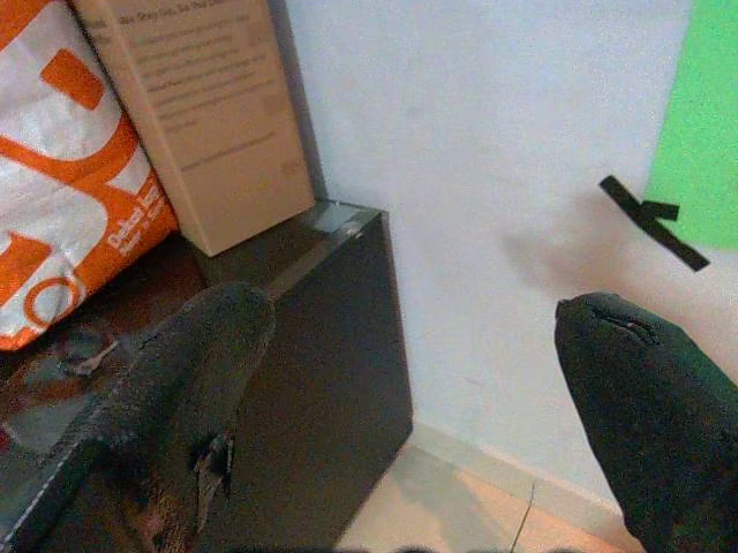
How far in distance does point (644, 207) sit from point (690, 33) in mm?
153

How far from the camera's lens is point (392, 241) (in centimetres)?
70.3

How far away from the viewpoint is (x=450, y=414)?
86.7 centimetres

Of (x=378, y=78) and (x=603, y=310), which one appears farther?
(x=378, y=78)

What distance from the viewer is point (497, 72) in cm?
47.4

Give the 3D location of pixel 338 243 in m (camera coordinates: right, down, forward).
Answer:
(-0.044, -0.043, 0.608)

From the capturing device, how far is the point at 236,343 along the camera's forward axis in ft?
0.278

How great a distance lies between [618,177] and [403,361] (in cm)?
47.9

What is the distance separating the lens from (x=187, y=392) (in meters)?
0.066

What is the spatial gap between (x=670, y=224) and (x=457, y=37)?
280mm

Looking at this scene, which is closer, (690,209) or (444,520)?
(690,209)

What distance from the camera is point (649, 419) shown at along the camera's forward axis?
7.2 centimetres

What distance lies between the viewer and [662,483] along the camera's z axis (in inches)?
2.71

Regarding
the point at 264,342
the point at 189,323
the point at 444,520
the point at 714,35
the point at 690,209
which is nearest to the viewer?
the point at 189,323

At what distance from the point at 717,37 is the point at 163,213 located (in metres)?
0.602

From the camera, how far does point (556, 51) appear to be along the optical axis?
1.416 ft

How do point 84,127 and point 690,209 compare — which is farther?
point 84,127

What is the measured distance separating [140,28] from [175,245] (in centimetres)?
27.5

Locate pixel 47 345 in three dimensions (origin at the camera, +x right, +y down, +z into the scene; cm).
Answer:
(-36.2, 7.5, 52.2)

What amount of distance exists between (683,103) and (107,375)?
1.934 ft

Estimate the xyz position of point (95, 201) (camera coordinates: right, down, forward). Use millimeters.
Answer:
(-316, -87, 534)

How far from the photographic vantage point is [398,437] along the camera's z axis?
0.897 metres

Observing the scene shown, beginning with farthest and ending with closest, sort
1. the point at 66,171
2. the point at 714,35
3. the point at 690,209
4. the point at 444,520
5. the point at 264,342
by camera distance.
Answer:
1. the point at 444,520
2. the point at 66,171
3. the point at 690,209
4. the point at 714,35
5. the point at 264,342
